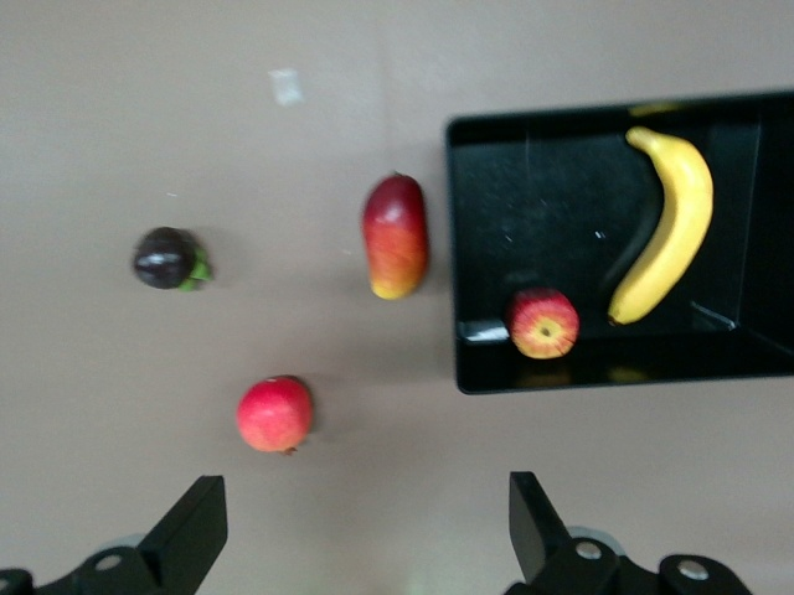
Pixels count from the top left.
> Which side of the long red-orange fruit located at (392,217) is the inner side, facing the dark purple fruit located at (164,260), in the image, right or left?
Left
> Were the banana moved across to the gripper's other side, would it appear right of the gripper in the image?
No
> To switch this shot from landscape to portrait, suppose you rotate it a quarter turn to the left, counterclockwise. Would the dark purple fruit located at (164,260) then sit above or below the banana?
Below
